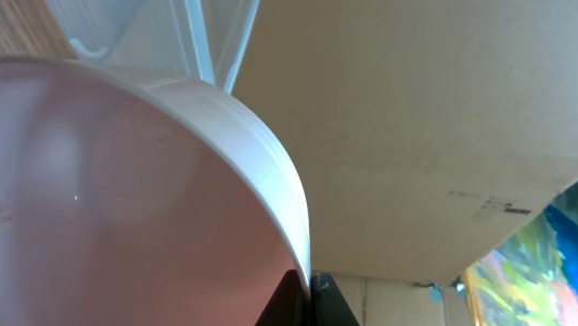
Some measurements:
Query: how far away is the spot at pixel 311,42 from the spot at pixel 460,228
In cm, please. Leave out the unit.
Result: 72.8
Query: So which is further, the spot at pixel 323,263 or the spot at pixel 347,225?
Result: spot at pixel 323,263
Query: Tell me the distance from the camera to the spot at pixel 460,228. In cm, please. Leave out the unit.
Result: 98.3
Query: Is the spot at pixel 311,42 farther from the camera than the spot at pixel 523,322, or is it the other way around?
Result: spot at pixel 523,322
Query: what is distance of the spot at pixel 177,298 to the camera
In cm, please. Leave out the unit.
Result: 13.8
Query: How far from the camera would you say the spot at pixel 372,228 is (cm)? Leave out the unit.
Result: 103.1
Query: how far the spot at pixel 177,298 from the spot at pixel 347,225
In cm, please. Leave out the unit.
Result: 93.4
